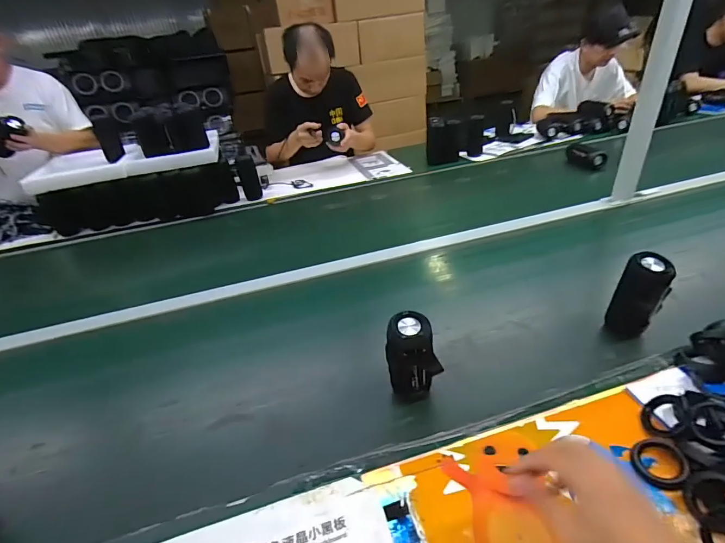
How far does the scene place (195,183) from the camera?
137.2 cm

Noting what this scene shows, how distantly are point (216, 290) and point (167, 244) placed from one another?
0.293 meters

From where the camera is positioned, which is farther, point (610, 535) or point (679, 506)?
point (679, 506)

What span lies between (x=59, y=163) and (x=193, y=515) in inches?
53.34

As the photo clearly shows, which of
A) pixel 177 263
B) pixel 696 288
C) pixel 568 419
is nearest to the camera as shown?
pixel 568 419

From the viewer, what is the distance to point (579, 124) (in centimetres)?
175.0

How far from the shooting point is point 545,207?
1695 mm

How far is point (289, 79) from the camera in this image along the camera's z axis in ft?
5.634

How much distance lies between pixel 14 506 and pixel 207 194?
1034 mm

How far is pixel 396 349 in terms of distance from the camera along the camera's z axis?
0.565m

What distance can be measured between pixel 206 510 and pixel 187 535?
3.2cm

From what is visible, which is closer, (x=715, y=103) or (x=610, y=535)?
(x=610, y=535)

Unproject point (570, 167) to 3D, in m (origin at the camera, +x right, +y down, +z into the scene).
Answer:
(0.850, -0.426, 1.592)

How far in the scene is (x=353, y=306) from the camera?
918 millimetres

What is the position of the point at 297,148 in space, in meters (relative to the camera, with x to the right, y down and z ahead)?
(-0.275, -0.522, 1.650)

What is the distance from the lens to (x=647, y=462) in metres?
0.497

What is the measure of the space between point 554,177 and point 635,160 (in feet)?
1.840

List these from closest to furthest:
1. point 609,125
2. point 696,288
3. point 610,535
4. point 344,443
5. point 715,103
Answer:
1. point 610,535
2. point 344,443
3. point 696,288
4. point 609,125
5. point 715,103

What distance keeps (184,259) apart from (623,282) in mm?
1447

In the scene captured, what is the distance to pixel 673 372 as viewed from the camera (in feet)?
2.002

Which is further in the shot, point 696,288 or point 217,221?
point 217,221

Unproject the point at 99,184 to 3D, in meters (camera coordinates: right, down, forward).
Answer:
(-0.864, -0.286, 1.277)

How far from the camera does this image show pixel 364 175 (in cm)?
155.7
